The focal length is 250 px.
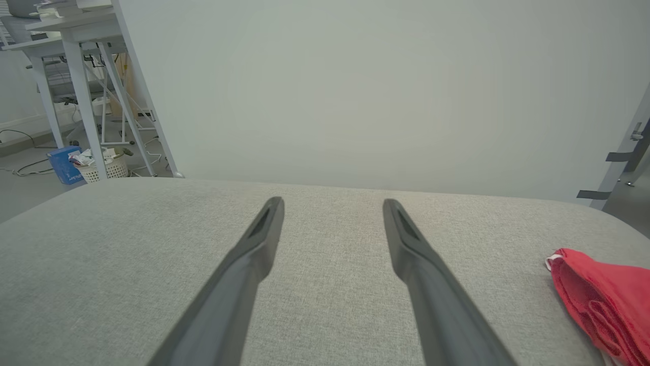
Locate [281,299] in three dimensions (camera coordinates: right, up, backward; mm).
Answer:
(-42, -118, -249)

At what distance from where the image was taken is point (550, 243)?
30.4 centimetres

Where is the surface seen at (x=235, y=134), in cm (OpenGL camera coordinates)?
(-25.6, 13.4, -72.9)

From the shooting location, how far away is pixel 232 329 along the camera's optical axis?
61 mm

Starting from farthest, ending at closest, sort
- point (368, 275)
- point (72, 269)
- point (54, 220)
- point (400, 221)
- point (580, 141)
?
point (580, 141), point (54, 220), point (72, 269), point (368, 275), point (400, 221)

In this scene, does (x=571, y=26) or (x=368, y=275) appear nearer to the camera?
(x=368, y=275)

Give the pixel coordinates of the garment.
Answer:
(604, 300)

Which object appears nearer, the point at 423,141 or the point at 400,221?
the point at 400,221

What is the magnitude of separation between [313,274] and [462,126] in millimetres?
472

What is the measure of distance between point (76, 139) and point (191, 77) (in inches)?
101.73

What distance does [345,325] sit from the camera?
0.728 ft

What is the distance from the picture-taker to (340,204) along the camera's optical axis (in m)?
0.408

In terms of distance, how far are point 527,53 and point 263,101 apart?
575 mm

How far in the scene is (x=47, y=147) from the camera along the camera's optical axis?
2.186 metres

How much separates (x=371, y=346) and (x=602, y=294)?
20.0cm

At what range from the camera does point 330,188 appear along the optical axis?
476 millimetres

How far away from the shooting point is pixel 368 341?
0.209 meters

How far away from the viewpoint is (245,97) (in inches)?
26.16
